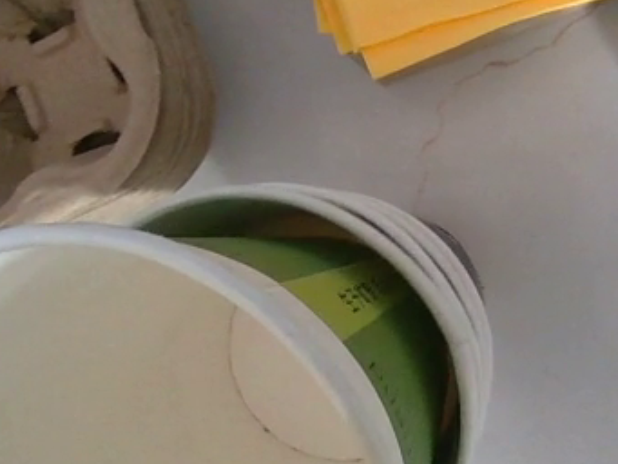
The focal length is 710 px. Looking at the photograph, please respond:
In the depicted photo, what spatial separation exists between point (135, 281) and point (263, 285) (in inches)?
2.21

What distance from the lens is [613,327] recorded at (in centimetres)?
26.3

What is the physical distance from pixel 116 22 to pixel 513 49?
0.144 meters

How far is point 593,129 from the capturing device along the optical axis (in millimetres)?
264

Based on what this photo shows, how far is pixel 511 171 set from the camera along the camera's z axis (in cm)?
27.4

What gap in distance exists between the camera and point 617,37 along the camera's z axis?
0.855ft

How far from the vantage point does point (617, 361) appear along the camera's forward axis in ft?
0.861

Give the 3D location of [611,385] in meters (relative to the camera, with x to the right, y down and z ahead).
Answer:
(0.118, 0.060, 0.263)

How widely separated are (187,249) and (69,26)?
22.1cm

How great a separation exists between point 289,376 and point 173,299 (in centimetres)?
3.4

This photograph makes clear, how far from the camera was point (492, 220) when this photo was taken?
0.277 meters

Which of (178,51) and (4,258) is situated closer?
(4,258)

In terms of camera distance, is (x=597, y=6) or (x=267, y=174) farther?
(x=267, y=174)

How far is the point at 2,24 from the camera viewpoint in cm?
28.4

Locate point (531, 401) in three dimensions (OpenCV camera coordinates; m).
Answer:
(0.089, 0.068, 0.273)

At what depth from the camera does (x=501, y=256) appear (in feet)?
0.906

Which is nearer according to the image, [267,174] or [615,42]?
[615,42]

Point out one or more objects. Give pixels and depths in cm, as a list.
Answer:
- white cup (49, 450): 13.7 cm
